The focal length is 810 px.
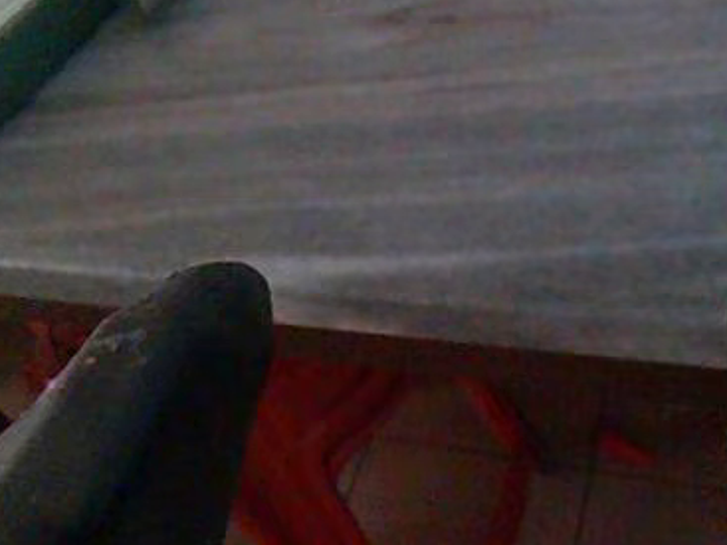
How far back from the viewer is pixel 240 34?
27.2 centimetres

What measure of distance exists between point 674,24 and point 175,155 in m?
0.141

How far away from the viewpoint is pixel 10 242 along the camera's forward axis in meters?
0.229

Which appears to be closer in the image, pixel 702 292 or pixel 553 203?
pixel 702 292

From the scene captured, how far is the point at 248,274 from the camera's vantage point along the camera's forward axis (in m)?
0.101

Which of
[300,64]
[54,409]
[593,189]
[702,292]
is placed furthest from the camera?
[300,64]

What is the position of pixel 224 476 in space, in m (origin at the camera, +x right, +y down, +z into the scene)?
(-0.014, 0.021, 0.086)

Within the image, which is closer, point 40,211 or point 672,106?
point 672,106

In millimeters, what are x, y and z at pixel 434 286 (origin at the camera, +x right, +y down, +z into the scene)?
(15, 3, 170)

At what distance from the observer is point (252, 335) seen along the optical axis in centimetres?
9.7

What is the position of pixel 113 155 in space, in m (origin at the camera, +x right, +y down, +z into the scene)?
(-0.072, -0.034, 0.244)

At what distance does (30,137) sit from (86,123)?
19mm

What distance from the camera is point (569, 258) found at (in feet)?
0.534

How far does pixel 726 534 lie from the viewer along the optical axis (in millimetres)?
765

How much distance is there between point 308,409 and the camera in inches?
19.42

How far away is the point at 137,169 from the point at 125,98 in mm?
43

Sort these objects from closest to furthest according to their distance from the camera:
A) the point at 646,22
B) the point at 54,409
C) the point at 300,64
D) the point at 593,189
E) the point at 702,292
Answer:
1. the point at 54,409
2. the point at 702,292
3. the point at 593,189
4. the point at 646,22
5. the point at 300,64

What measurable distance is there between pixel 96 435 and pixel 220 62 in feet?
0.700

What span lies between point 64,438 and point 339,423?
447mm

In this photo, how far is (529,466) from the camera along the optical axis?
834mm

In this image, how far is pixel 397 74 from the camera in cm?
22.8

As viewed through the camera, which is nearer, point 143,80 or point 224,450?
point 224,450
